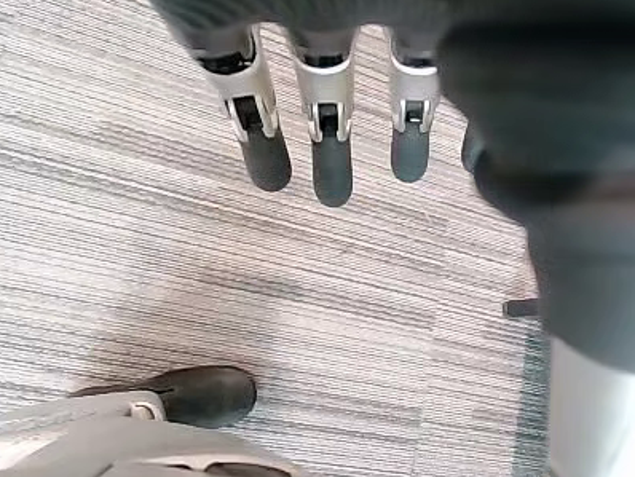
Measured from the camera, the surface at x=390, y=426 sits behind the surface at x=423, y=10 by fifty centimetres.
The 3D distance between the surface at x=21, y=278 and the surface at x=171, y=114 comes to twenty-three centimetres.
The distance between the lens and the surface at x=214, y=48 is eleven centimetres.
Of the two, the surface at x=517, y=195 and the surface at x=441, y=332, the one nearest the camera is the surface at x=517, y=195.
